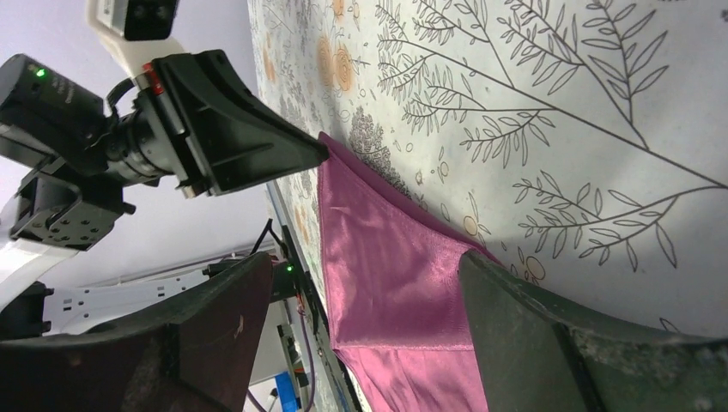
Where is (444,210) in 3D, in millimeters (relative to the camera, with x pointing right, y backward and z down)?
(34, -164, 0)

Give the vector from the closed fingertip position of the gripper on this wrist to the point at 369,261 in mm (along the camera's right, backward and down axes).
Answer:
(2, -99, 16)

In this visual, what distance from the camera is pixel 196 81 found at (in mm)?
250

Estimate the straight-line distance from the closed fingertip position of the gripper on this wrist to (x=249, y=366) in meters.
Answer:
0.058

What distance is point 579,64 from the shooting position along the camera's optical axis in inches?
3.55

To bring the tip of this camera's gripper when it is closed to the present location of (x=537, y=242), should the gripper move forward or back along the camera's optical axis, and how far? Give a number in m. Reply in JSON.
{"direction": "back", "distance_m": 0.034}

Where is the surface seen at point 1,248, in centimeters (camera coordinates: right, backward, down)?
(-31.8, -31.9, 3.3)

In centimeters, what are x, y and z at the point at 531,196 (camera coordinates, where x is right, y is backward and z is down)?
(5.1, -11.4, -0.4)

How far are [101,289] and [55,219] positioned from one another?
22.8 cm

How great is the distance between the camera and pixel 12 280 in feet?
1.160

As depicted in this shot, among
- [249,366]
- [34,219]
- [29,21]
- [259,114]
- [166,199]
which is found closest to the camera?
[249,366]

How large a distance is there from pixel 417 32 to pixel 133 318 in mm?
141

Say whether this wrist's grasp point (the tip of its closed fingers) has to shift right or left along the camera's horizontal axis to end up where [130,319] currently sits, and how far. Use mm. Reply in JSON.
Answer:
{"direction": "left", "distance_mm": 51}

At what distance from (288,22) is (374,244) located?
24.5 cm

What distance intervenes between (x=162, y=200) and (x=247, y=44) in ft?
1.271

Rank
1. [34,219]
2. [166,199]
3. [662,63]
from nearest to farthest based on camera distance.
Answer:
[662,63] → [34,219] → [166,199]

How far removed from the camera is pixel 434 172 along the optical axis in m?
0.164

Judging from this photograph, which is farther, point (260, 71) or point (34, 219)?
point (260, 71)

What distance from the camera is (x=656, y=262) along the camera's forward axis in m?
0.083

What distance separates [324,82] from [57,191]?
244mm

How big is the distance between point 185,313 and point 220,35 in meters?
0.649

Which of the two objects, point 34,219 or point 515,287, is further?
point 34,219

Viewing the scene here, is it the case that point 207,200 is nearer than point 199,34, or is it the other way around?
point 199,34

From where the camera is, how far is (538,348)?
7.9 cm

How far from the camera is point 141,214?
0.792 metres

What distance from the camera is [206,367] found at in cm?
8.8

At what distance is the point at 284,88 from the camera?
0.431 metres
